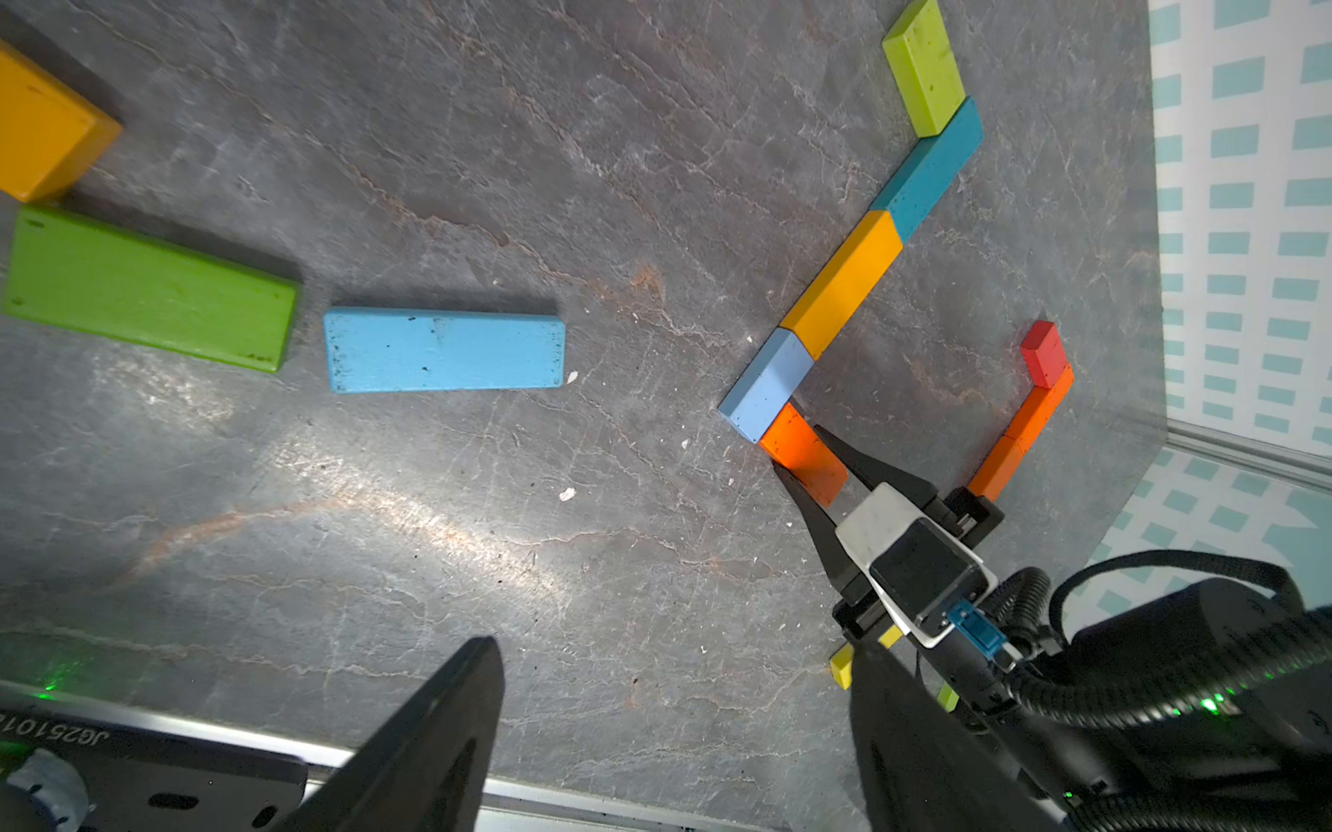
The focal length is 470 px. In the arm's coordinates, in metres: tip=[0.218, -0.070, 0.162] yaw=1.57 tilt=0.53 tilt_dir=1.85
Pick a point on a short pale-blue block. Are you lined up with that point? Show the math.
Short pale-blue block: at (395, 351)
Spot straight below the gripper: (512, 420)
Error right in the picture ≈ -0.042 m
Error up in the picture ≈ 0.039 m
Picture right, in the arm's axes = (cos(yaw), sin(yaw)) = (cos(1.57), sin(1.57)) = (0.001, 1.000)
Picture up, in the arm's axes = (-sin(yaw), cos(yaw)) = (-1.000, 0.001)
Move = error right * picture right + error up * picture up = -0.042 * (0.001, 1.000) + 0.039 * (-1.000, 0.001) = (-0.039, -0.042) m
Target = tip + move = (0.218, -0.070) + (-0.039, -0.042) = (0.179, -0.112) m
Distance to move = sqrt((-0.039)^2 + (-0.042)^2) = 0.057 m
Lined up (within 0.02 m)? 0.057 >= 0.02, so no
